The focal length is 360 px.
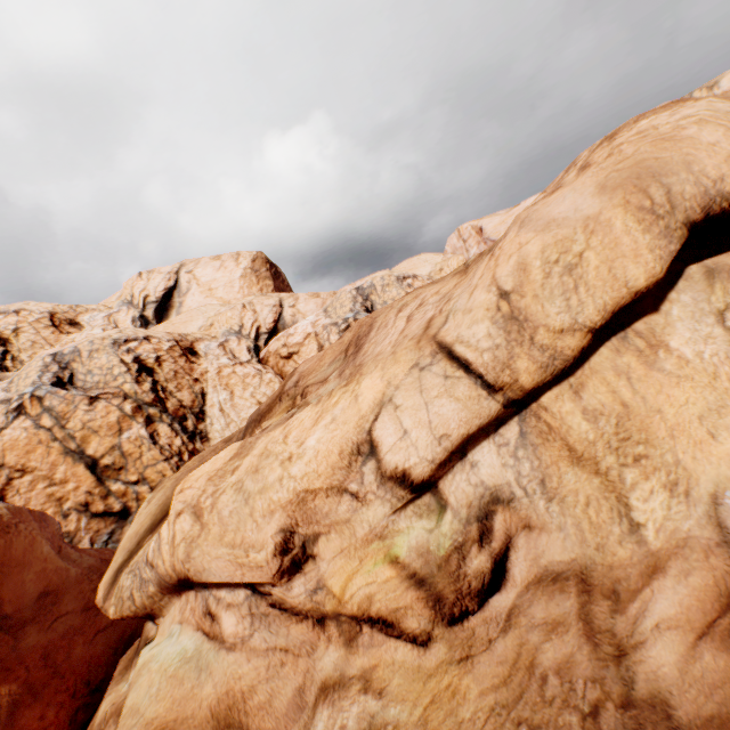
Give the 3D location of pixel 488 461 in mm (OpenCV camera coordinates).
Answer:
(2241, 1745, 6609)

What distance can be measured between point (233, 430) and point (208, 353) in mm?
9233

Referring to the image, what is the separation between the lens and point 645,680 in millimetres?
5016

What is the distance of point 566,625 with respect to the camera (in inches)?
229

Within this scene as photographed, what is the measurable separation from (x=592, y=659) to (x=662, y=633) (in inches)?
45.4

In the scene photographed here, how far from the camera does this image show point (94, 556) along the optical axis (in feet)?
44.4

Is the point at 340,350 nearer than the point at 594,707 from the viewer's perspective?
No

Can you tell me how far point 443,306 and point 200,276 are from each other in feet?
238

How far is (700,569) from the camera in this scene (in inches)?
197

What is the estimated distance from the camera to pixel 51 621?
10.5m

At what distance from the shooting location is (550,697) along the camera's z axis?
5641mm

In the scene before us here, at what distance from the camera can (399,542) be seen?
6.45 meters

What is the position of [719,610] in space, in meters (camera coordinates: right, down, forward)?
(4.68, 3.25, 4.83)

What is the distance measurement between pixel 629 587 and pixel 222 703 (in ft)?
23.0

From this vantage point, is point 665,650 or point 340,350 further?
point 340,350

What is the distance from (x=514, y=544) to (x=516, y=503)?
672 millimetres

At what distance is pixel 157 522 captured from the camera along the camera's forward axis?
389 inches

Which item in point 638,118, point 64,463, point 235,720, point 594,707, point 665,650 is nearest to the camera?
point 665,650

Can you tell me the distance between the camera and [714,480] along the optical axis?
5.21 meters

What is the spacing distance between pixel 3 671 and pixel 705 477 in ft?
50.4

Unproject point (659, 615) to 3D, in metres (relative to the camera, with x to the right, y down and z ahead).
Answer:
(4.03, 3.42, 4.99)

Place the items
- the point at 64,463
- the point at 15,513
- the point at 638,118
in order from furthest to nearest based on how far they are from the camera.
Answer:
1. the point at 64,463
2. the point at 15,513
3. the point at 638,118
